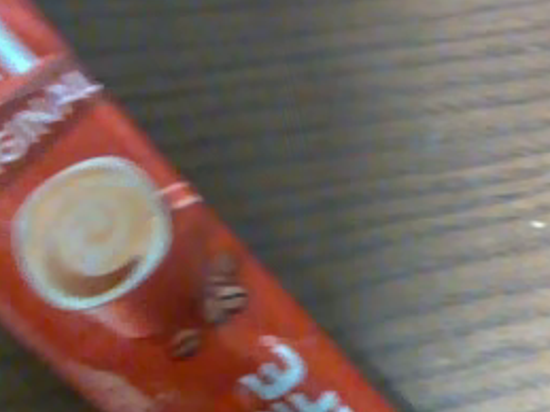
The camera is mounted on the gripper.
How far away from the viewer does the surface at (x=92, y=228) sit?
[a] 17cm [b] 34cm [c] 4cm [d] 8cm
[d] 8cm
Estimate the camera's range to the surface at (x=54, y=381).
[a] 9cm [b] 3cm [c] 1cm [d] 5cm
[a] 9cm
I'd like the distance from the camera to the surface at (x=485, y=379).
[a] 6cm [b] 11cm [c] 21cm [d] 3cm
[b] 11cm
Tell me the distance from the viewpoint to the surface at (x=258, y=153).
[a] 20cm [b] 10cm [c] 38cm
[b] 10cm
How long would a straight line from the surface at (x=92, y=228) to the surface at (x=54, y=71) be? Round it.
2cm
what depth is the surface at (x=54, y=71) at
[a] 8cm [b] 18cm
[a] 8cm
